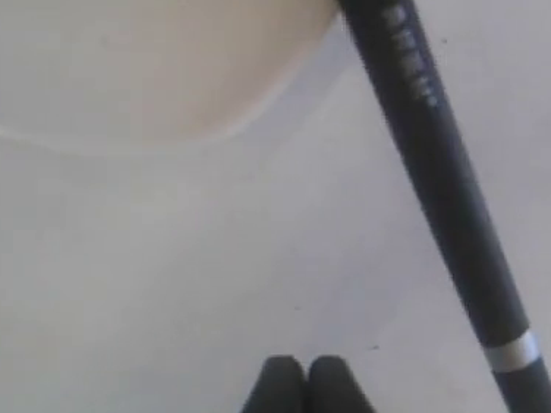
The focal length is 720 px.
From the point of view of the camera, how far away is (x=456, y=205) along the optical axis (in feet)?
0.533

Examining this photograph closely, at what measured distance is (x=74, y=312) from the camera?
151 mm

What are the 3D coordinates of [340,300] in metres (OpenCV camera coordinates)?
(0.015, 0.022, 0.166)

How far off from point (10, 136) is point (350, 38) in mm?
70

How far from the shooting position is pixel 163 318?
15.7 cm

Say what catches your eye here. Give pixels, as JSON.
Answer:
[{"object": "silver ferrule band", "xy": [513, 352]}]

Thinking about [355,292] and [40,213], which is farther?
[355,292]

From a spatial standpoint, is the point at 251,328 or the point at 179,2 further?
the point at 251,328

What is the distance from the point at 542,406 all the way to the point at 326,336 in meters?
0.067

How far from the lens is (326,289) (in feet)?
0.539

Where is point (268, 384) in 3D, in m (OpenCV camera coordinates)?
(-0.001, 0.026, 0.106)

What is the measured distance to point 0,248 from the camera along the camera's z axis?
0.144 m

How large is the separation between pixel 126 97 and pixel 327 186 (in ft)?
0.153

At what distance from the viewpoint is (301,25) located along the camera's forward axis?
14.4cm

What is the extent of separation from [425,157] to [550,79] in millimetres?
34

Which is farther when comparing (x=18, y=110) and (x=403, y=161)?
(x=403, y=161)

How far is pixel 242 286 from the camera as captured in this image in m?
0.159

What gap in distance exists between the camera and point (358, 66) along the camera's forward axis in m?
0.151
